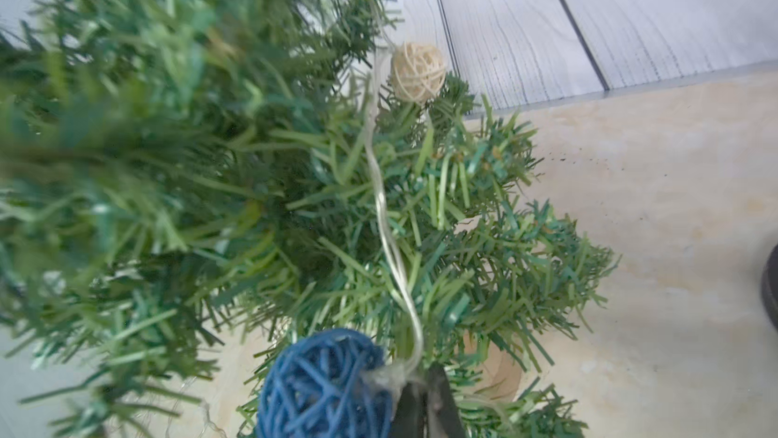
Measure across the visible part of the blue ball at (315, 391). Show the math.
True size ≈ 3.0 cm
Opposite edges: (261, 391), (387, 391)
Apparent size = 387 − 261 = 126 px
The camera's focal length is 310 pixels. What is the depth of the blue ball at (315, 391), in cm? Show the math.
Distance = focal length × true size / apparent size = 310 × 3.0 / 126 = 7.4 cm
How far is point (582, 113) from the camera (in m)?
0.421
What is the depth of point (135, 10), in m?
0.075
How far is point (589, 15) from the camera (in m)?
0.403
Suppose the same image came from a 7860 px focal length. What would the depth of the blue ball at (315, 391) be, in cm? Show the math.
Distance = focal length × true size / apparent size = 7860 × 3.0 / 126 = 187.1 cm
